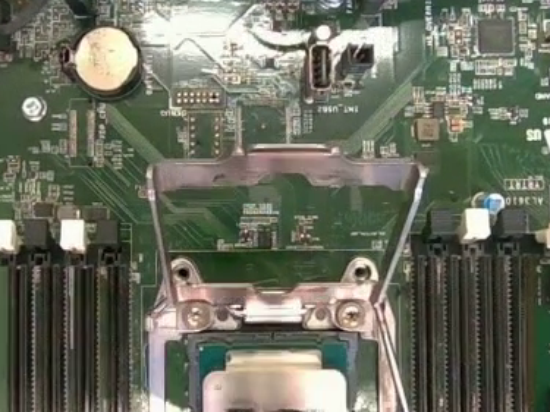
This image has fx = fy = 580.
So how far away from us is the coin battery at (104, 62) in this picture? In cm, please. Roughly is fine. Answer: 17 centimetres
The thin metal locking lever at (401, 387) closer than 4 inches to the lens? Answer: no
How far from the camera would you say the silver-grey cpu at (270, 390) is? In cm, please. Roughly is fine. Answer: 17 centimetres
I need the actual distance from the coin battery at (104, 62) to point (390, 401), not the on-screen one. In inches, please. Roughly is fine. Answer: 5 inches
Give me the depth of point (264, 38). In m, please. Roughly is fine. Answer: 0.18 metres
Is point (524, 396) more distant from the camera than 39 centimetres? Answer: no
